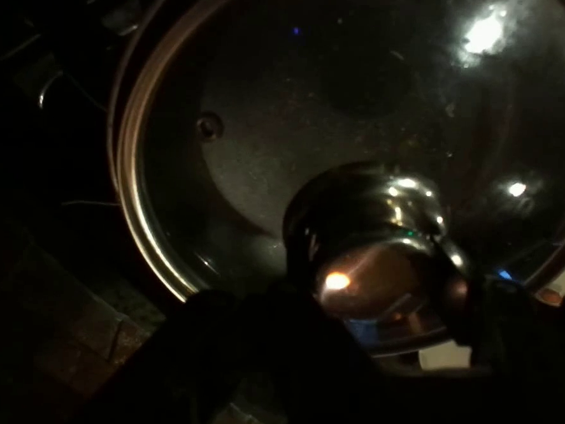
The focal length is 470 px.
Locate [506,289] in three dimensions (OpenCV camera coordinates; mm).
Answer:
(60, 21, 125)

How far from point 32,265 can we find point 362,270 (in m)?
0.273

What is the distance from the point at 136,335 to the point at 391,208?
31.4 centimetres

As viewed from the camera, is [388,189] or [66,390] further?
[66,390]

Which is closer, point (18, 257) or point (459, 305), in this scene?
point (459, 305)

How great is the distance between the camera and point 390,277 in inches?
5.44

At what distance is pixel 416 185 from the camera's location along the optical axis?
0.475 feet

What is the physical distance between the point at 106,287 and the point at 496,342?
324mm

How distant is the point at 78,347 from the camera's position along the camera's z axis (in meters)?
0.332

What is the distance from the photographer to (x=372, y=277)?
13.7 centimetres

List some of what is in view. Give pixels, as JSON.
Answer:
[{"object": "glass lid", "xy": [366, 124]}]

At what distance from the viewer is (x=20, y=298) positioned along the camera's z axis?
304mm

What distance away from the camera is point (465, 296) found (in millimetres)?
134

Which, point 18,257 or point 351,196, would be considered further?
point 18,257

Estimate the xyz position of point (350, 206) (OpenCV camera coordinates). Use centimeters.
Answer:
(2.0, -0.2, 14.1)

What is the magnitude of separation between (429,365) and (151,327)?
0.793 feet

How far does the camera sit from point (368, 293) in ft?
0.459

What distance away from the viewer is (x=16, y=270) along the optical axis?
311 millimetres
